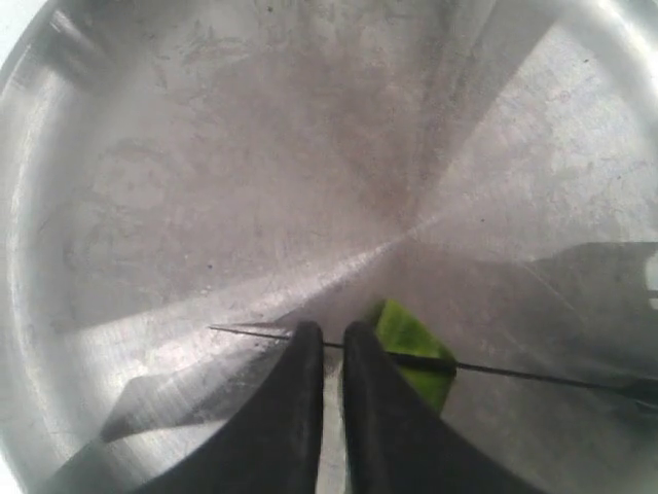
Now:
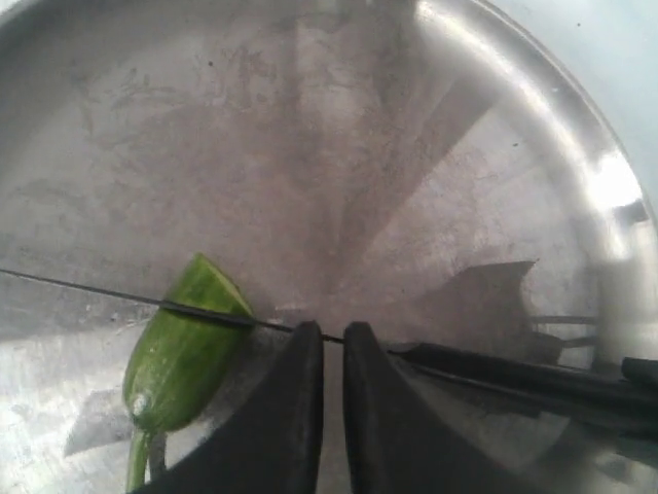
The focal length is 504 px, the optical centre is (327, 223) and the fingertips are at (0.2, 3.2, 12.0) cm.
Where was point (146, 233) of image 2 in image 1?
[229, 182]
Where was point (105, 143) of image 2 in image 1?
[180, 98]
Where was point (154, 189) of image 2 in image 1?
[231, 140]
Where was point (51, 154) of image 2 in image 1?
[132, 114]
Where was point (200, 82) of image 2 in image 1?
[262, 29]
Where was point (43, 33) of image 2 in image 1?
out of view
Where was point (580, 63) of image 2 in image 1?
out of view
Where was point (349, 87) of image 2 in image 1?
[408, 18]
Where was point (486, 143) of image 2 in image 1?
[555, 60]
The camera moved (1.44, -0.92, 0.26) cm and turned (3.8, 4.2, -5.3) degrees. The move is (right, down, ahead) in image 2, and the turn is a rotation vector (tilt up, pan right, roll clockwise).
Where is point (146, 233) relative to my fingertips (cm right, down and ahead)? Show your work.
In image 1: (229, 182)
Lens distortion: small
Without the rotation = (229, 182) rotated by (-3.8, -4.2, 5.3) degrees = (193, 204)
Disparity in x = 193 − 146 = 47 px
Pixels from centre = 193 − 327 = -134 px
Depth = (focal length × move right − pixels from centre × move ahead) / disparity = (504 × 1.44 − (-134) × 0.26) / 47 = (725.76 − (-34.84)) / 47 = 760.6 / 47 = 16.2 cm
Right of the camera = (x − centre x) × depth / focal length = (146 − 327) × 16.2 / 504 = -5.8 cm
Down from the camera = (y − centre y) × depth / focal length = (233 − 223) × 16.2 / 504 = 0.3 cm
From the fingertips = (right, down, depth) − fingertips = (-5.8, 0.3, 16.2) − (0.2, 3.2, 12.0) = (-6.0, -2.9, 4.2) cm
Between the fingers? no
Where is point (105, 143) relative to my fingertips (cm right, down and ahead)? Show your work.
In image 1: (180, 98)
Lens distortion: small
Without the rotation = (180, 98) rotated by (-3.8, -4.2, 5.3) degrees = (152, 116)
Disparity in x = 152 − 105 = 47 px
Pixels from centre = 152 − 327 = -175 px
Depth = (focal length × move right − pixels from centre × move ahead) / disparity = (504 × 1.44 − (-175) × 0.26) / 47 = (725.76 − (-45.5)) / 47 = 771.26 / 47 = 16.4 cm
Right of the camera = (x − centre x) × depth / focal length = (105 − 327) × 16.4 / 504 = -7.2 cm
Down from the camera = (y − centre y) × depth / focal length = (143 − 223) × 16.4 / 504 = -2.6 cm
From the fingertips = (right, down, depth) − fingertips = (-7.2, -2.6, 16.4) − (0.2, 3.2, 12.0) = (-7.4, -5.8, 4.4) cm
Between the fingers? no
